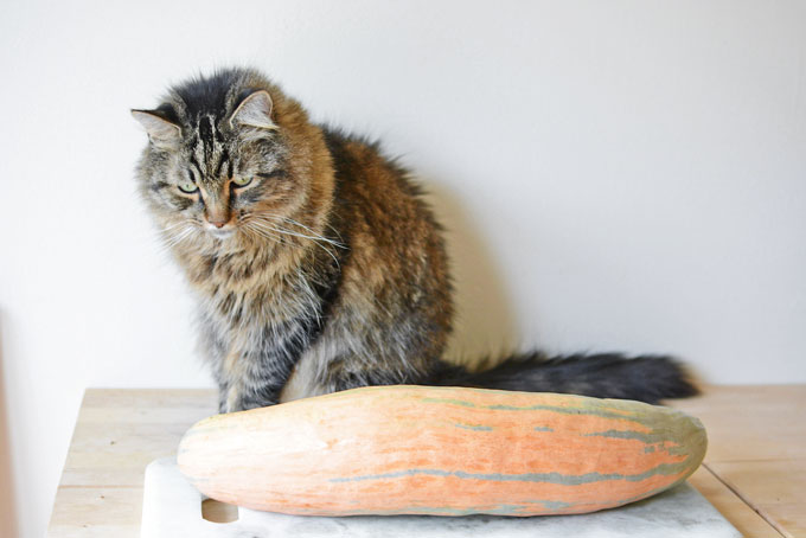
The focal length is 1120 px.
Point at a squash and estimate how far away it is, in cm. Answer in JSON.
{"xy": [441, 453], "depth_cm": 95.6}
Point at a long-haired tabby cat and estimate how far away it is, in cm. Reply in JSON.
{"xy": [322, 258], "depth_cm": 115.0}
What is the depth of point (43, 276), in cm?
127.8
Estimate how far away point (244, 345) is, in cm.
116.1
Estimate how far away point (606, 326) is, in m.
1.368
